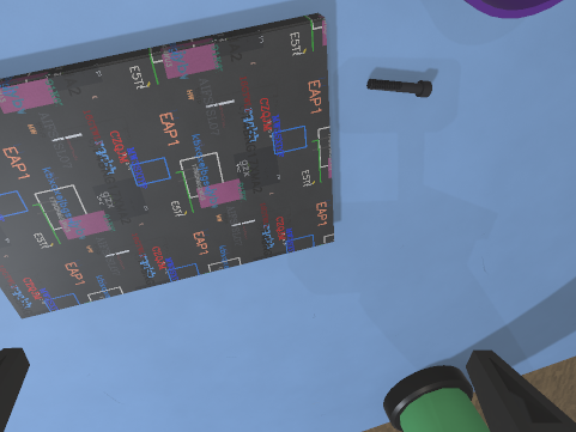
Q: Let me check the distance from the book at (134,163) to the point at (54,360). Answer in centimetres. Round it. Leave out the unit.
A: 18
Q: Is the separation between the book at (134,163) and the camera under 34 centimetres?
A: Yes.
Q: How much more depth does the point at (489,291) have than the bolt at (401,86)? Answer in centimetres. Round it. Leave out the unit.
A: 15
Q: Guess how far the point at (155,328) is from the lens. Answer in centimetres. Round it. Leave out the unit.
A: 33
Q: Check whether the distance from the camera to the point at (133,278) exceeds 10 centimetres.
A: Yes.
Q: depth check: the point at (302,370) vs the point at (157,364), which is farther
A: point at (302,370)
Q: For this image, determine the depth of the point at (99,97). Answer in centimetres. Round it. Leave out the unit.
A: 21
